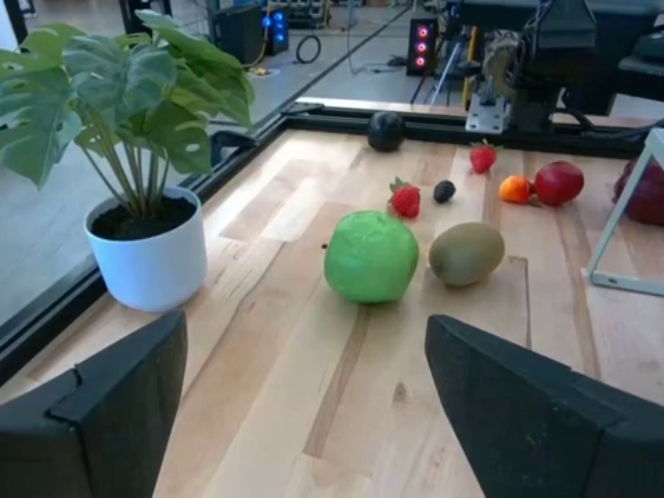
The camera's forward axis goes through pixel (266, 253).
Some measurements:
**Question:** I need the 3D location of the kiwi in the camera's coordinate frame (x right, y up, z backward). What is it in cm?
**Answer:** 16.9, 0.2, -37.7

**Question:** Determine the vector, in cm, from the camera's origin to the potted plant, with components along x right, y up, z backward.
**Answer:** -8.7, 9.5, -26.8

**Question:** How is the red apple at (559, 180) positioned relative to the camera? Give its x, y, z in cm, where the axes are x right, y up, z backward.
**Answer:** 32.0, 8.0, -48.5

